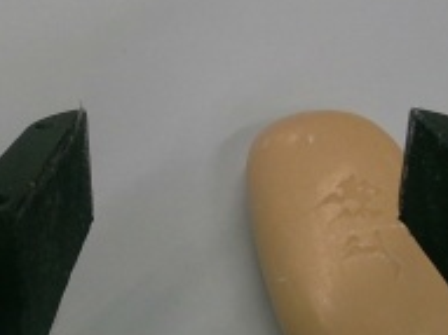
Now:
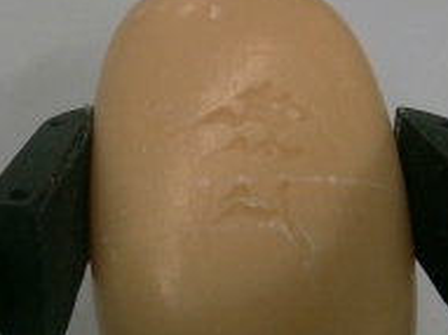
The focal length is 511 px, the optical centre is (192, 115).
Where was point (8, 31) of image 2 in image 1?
[79, 87]
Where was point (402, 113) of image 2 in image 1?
on the gripper
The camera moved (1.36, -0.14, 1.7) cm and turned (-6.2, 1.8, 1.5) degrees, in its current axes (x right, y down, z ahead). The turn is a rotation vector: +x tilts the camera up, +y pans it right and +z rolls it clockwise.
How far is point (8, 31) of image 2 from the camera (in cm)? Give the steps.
Match in image 1: (79, 87)
Lens distortion: small
Corrected for the turn = (79, 87) rotated by (6.2, -1.8, -1.5) degrees = (59, 34)
Shift in x = 59 - 8 = 51 px
Pixels from centre = 59 - 192 = -133 px
Depth = (focal length * move right - pixels from centre * move ahead) / shift = (511 * 1.36 - (-133) * 1.7) / 51 = (694.96 - (-226.1)) / 51 = 921.06 / 51 = 18.1 cm
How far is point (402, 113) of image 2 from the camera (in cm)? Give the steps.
Match in image 1: it moves with the camera, so can't triangulate
Estimated depth ~ 9.4 cm
